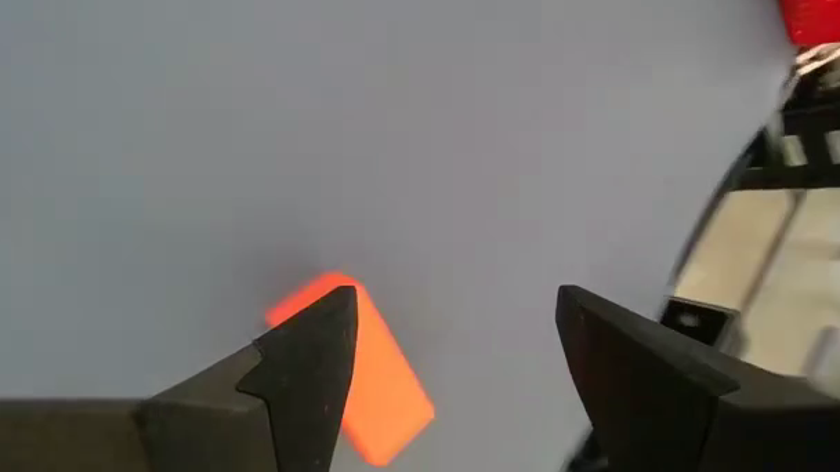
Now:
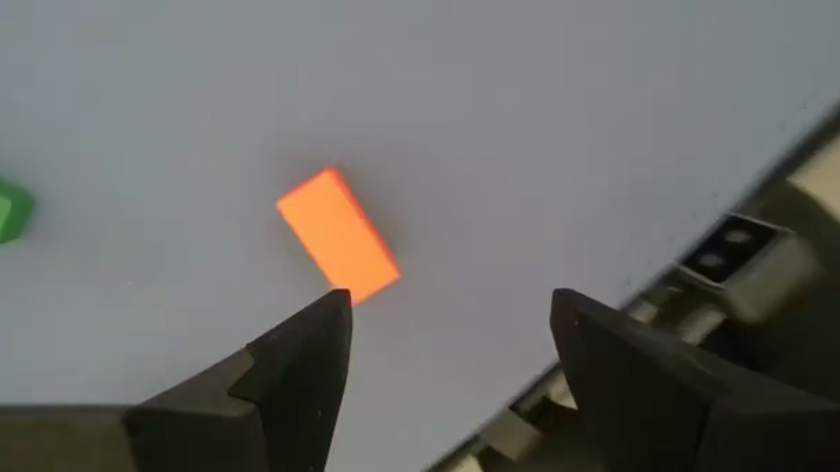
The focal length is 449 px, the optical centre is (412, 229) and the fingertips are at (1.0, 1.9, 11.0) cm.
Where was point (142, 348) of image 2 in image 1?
out of view
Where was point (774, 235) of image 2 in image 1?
[725, 316]
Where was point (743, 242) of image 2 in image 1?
[698, 325]
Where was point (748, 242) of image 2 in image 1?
[701, 324]
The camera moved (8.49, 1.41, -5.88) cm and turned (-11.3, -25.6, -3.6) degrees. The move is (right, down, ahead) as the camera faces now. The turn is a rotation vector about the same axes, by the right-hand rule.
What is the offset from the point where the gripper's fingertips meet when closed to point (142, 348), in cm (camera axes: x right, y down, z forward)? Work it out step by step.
In image 1: out of view, so can't triangulate
Depth ≈ 23.0 cm
Right of the camera ≈ -14.0 cm
Down from the camera ≈ 6.2 cm
Offset = (right, down, depth) - fingertips = (-14.0, 6.2, 23.0) - (1.0, 1.9, 11.0) = (-15.0, 4.3, 12.0) cm
If I closed now, would that point be between the fingertips? no
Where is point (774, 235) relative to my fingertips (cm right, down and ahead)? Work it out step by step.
In image 1: (725, 316)
Lens distortion: small
With the camera's turn undone = (725, 316) rotated by (11.3, 25.6, 3.6) degrees = (1170, 291)
Disparity in x = 1170 - 774 = 396 px
Pixels from centre = 1170 - 412 = 758 px
Depth = (focal length × move right - pixels from centre × move ahead) / disparity = (449 × 8.49 - 758 × (-5.88)) / 396 = (3812.01 - (-4457.04)) / 396 = 8269.05 / 396 = 20.9 cm
Right of the camera ≈ 17.1 cm
Down from the camera ≈ 0.3 cm
Offset = (right, down, depth) - fingertips = (17.1, 0.3, 20.9) - (1.0, 1.9, 11.0) = (16.1, -1.6, 9.9) cm
If I closed now, would that point be between the fingertips? no
